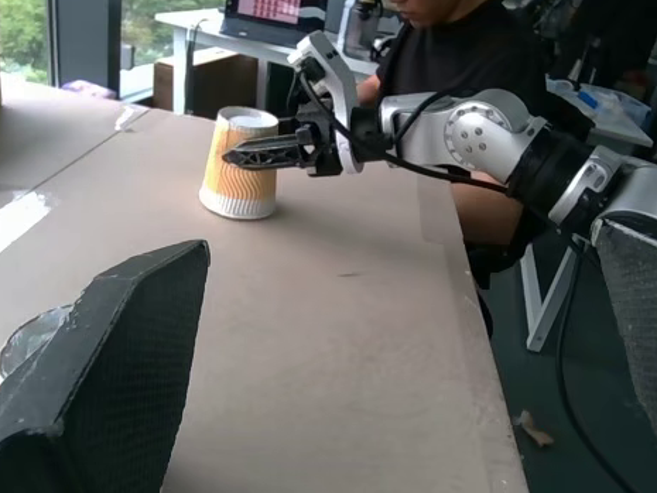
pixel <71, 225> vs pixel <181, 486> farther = pixel <71, 225>
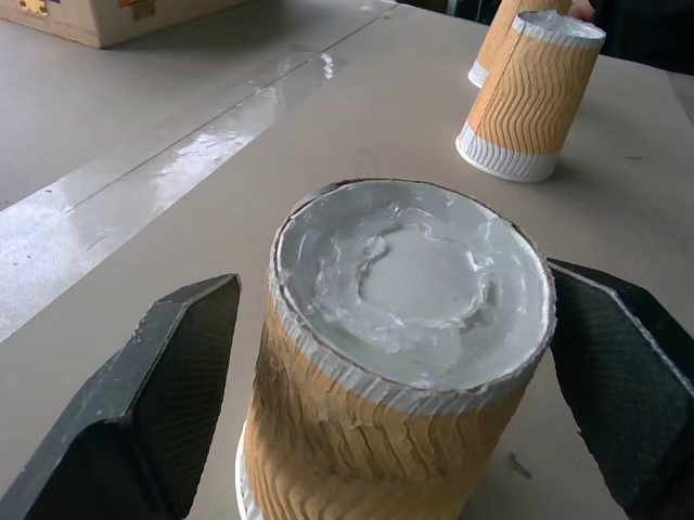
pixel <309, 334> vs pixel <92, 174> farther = pixel <92, 174>
